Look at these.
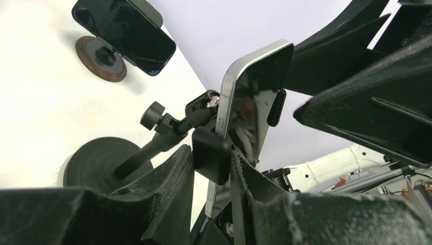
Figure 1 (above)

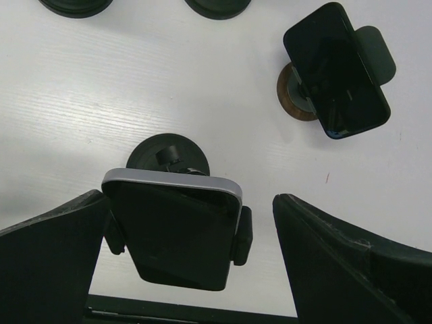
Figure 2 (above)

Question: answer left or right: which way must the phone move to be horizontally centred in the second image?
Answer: Left

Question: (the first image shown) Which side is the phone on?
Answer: Left

